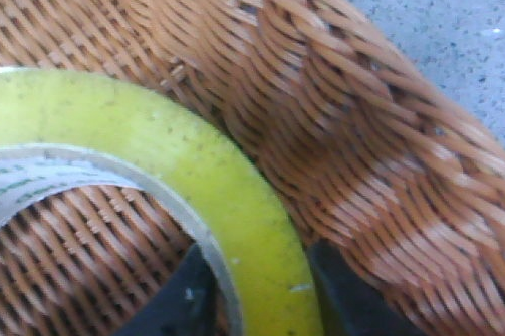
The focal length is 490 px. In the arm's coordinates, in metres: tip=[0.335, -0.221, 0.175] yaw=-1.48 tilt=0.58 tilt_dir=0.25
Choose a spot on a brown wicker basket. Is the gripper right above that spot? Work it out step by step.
Brown wicker basket: pixel (233, 28)
Spot straight below the gripper: (258, 304)
Offset right in the picture ≈ -0.010 m
Offset up in the picture ≈ 0.078 m
Picture right, in the arm's axes = (cos(yaw), sin(yaw)) = (cos(-1.48), sin(-1.48)) = (0.091, -0.996)
Picture up, in the arm's axes = (-sin(yaw), cos(yaw)) = (0.996, 0.091)
Move = offset right · picture right + offset up · picture up = -0.010 · (0.091, -0.996) + 0.078 · (0.996, 0.091) = (0.077, 0.017) m
Target = tip + move = (0.335, -0.221) + (0.077, 0.017) = (0.412, -0.204) m
Distance to move = √(0.077² + 0.017²) = 0.079 m
Lined up (within 0.02 m)? 0.079 ≥ 0.02, so no
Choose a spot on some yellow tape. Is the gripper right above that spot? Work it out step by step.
Yellow tape: pixel (94, 112)
Spot straight below the gripper: (258, 304)
Offset right in the picture ≈ -0.029 m
Offset up in the picture ≈ 0.036 m
Picture right, in the arm's axes = (cos(yaw), sin(yaw)) = (cos(-1.48), sin(-1.48)) = (0.091, -0.996)
Picture up, in the arm's axes = (-sin(yaw), cos(yaw)) = (0.996, 0.091)
Move = offset right · picture right + offset up · picture up = -0.029 · (0.091, -0.996) + 0.036 · (0.996, 0.091) = (0.033, 0.032) m
Target = tip + move = (0.335, -0.221) + (0.033, 0.032) = (0.368, -0.189) m
Distance to move = √(0.033² + 0.032²) = 0.046 m
Lined up (within 0.02 m)? 0.046 ≥ 0.02, so no
